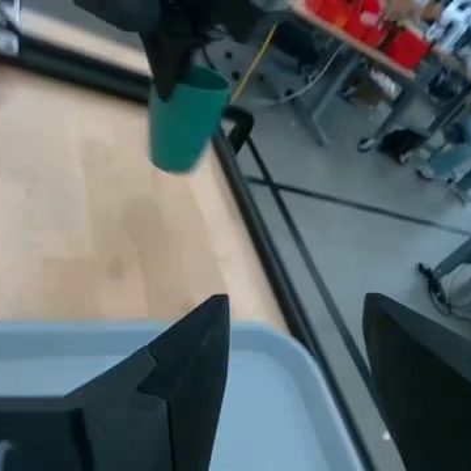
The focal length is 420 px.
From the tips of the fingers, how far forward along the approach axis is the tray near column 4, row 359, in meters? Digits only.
0.156

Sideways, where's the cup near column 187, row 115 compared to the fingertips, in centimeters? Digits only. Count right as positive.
-7.6

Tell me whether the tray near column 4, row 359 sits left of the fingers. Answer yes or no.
Yes

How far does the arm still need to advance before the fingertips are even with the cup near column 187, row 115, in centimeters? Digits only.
32.8

